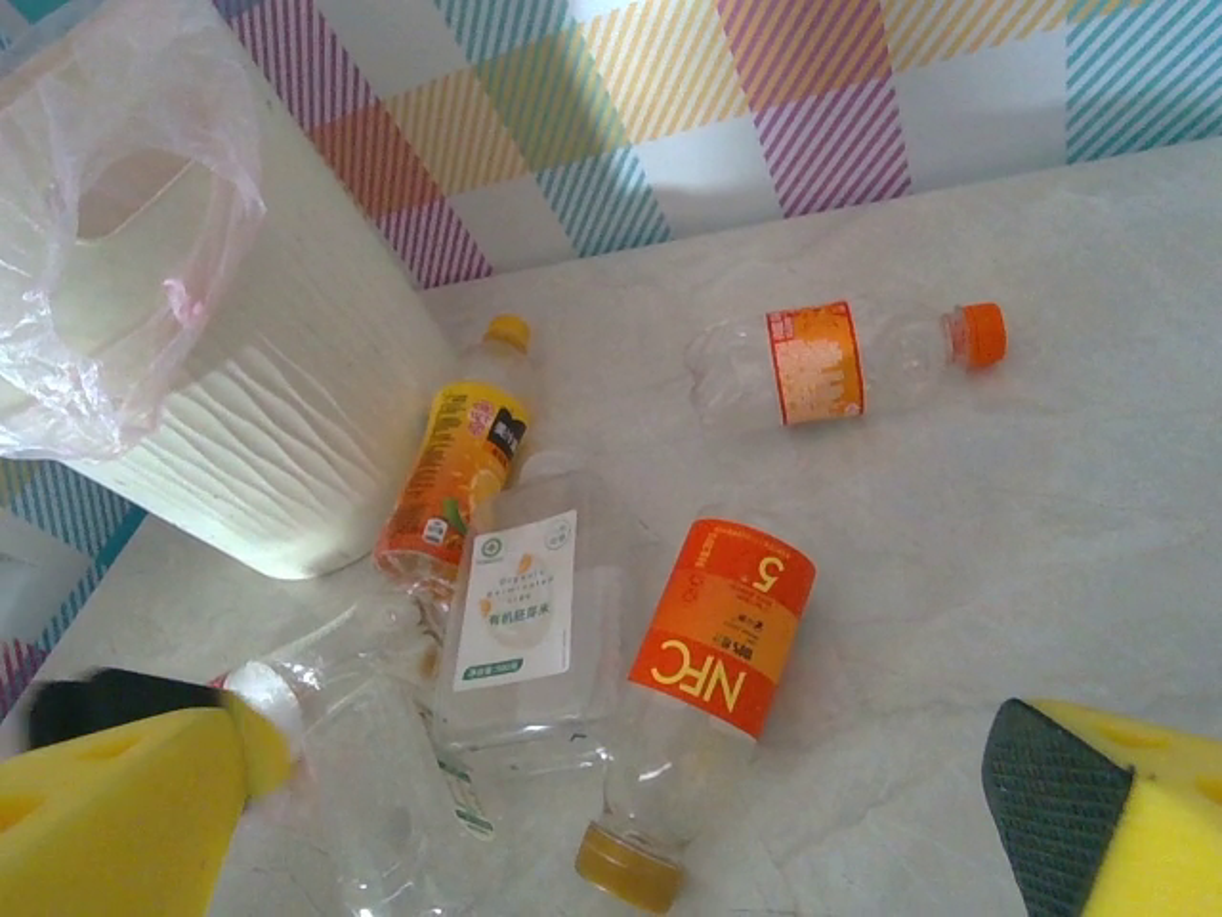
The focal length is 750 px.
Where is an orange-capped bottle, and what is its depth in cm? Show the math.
Position in the image: (823, 360)
Endpoints: (694, 381), (1006, 335)
Size in the image = sqrt((1006 - 694)^2 + (381 - 335)^2) = 315 px
True size: about 15.2 cm
Distance = focal length * true size / size in the image = 750 * 15.2 / 315 = 36.2 cm
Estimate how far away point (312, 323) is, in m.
0.413
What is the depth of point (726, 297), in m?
0.506
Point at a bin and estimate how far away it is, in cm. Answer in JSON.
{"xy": [249, 459], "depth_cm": 42.3}
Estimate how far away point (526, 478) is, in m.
0.470
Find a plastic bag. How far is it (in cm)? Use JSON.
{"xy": [115, 266], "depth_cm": 32.3}
